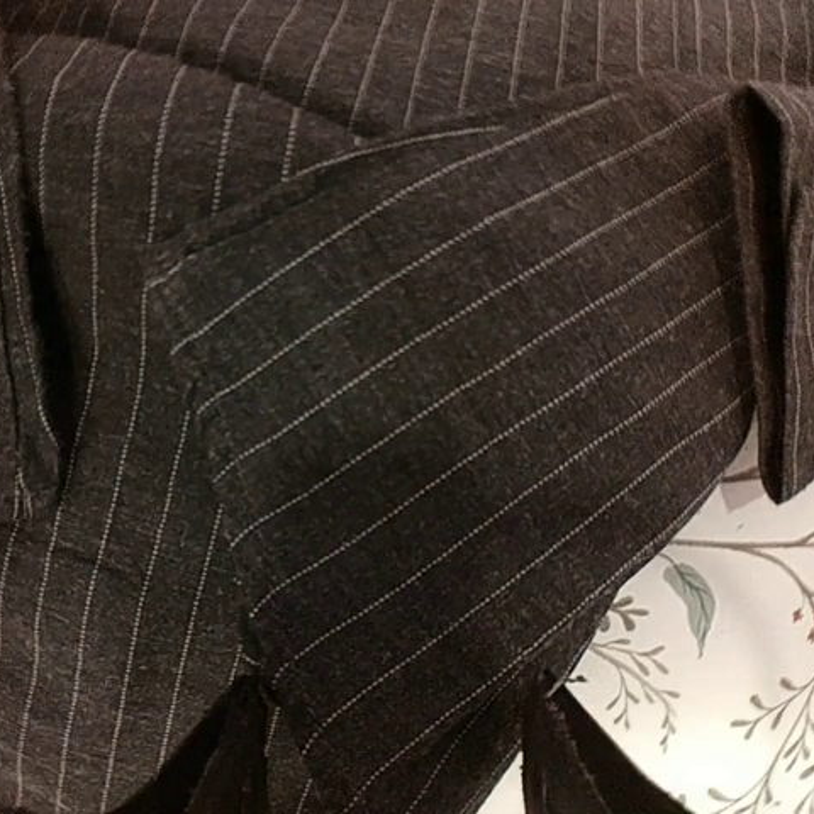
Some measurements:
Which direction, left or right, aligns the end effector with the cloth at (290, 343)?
left
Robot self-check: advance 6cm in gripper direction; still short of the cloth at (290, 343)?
nope
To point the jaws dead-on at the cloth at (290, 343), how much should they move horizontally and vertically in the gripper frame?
1.7cm to the left, 5.5cm up
